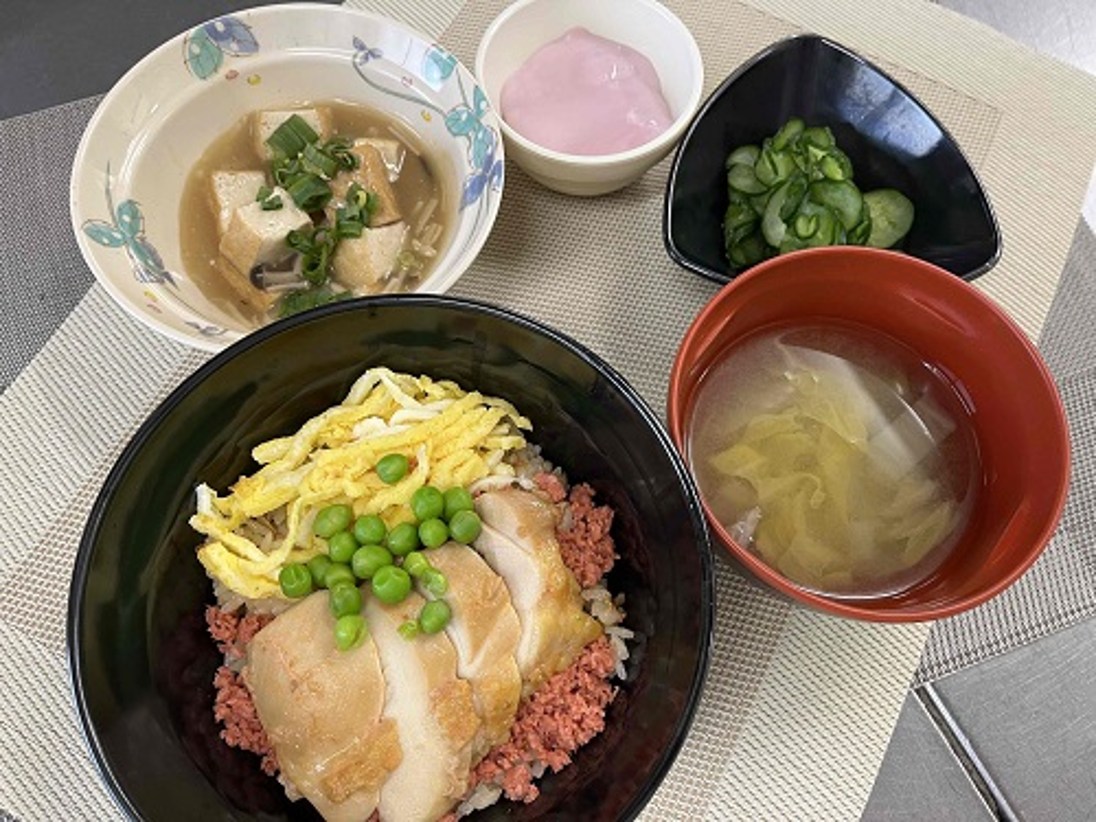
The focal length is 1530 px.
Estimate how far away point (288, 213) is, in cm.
52.2
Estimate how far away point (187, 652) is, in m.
0.462
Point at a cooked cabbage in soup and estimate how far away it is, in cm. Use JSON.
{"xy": [834, 457], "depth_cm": 49.3}
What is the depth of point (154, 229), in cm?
51.8
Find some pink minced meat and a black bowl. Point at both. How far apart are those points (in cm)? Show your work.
Pink minced meat: pixel (235, 689), depth ≈ 46.2 cm
Black bowl: pixel (855, 128), depth ≈ 54.5 cm
Offset in the image plane ≈ 27.5 cm
Depth offset = 54.5 − 46.2 = 8.3 cm
Straight-line distance = √(offset in the image plane² + depth offset²) = √(27.5² + 8.3²) = 28.7 cm
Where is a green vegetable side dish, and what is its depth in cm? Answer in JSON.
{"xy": [803, 198], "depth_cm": 51.7}
